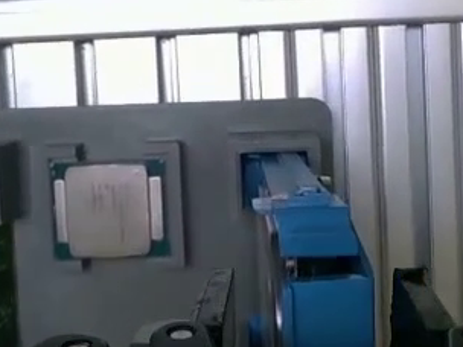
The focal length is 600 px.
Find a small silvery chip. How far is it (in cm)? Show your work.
Location: (105, 197)
Opposite edges: (107, 165), (107, 257)
Size in the image = 257 - 165 = 92 px
Physical size ~ 4.3 cm
Depth = focal length * physical size / size in the image = 600 * 4.3 / 92 = 28.0 cm
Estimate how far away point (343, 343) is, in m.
0.131
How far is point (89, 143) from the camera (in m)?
0.278
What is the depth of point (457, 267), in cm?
29.2
